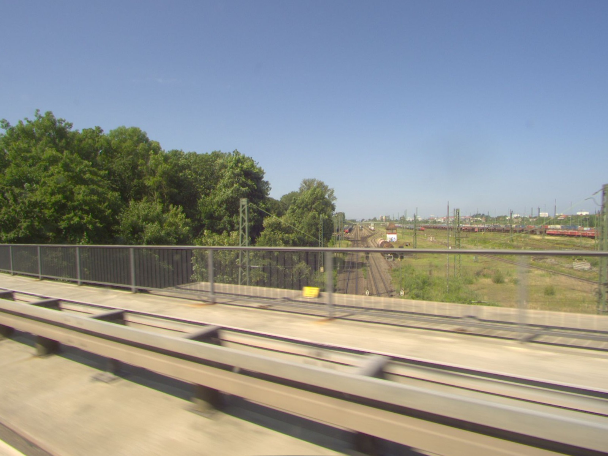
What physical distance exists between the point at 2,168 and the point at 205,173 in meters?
39.4

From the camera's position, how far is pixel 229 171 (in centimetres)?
6085

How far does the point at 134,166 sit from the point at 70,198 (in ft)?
101

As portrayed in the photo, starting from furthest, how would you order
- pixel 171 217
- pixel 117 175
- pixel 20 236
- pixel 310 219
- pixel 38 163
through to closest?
pixel 310 219
pixel 117 175
pixel 171 217
pixel 38 163
pixel 20 236

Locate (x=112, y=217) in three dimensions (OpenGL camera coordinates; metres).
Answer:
(-17.51, 0.89, -33.44)

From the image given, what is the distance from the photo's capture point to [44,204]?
2725 cm

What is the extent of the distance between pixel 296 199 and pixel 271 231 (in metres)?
34.9

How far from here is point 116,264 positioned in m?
8.18

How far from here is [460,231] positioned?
59.0 m

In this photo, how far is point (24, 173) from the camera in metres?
31.8

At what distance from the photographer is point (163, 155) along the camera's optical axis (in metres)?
51.9

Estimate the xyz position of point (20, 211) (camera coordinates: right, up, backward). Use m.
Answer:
(-20.92, 1.21, -26.83)

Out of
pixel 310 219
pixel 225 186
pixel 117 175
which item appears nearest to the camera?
pixel 117 175

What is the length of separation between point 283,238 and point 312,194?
3278 cm

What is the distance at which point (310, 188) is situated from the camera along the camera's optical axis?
3044 inches

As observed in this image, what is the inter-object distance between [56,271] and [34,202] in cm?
2131

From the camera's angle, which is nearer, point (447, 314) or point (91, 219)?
point (91, 219)

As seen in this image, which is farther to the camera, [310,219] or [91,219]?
[310,219]

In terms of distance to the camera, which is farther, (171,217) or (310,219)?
(310,219)

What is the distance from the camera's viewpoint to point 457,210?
5896 centimetres

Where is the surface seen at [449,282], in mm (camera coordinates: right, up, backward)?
(21407, -7745, -55612)

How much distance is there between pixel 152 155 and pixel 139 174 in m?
7.03

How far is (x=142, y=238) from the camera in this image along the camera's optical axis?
38.5 m
